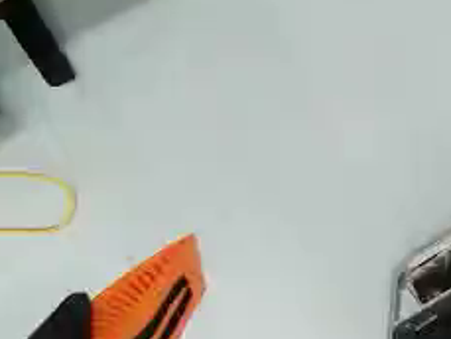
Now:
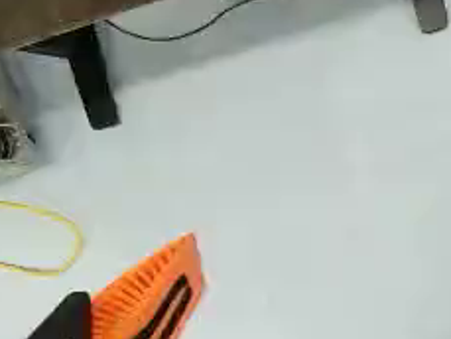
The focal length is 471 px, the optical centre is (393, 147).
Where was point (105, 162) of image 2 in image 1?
[73, 116]
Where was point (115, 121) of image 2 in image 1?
[71, 75]
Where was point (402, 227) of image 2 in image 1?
[374, 129]
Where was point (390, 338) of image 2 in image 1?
[380, 228]
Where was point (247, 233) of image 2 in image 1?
[229, 160]
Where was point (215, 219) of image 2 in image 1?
[196, 153]
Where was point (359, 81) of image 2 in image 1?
out of view
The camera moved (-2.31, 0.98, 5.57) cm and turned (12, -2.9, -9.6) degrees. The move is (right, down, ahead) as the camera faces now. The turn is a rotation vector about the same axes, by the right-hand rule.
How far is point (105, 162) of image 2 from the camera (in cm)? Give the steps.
Same point in image 1: (73, 116)
Lens distortion: small
With the camera's turn undone = (73, 116) rotated by (-12, 2.9, 9.6) degrees = (109, 165)
Parallax in x = 109 - 105 = 4 px, too small to triangulate
Depth ≈ 122.6 cm
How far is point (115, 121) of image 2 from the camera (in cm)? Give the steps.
Same point in image 1: (71, 75)
Lens distortion: small
With the camera's turn undone = (71, 75) rotated by (-12, 2.9, 9.6) degrees = (118, 127)
Parallax in y = 127 - 121 = 6 px, too small to triangulate
Depth ≈ 121.2 cm
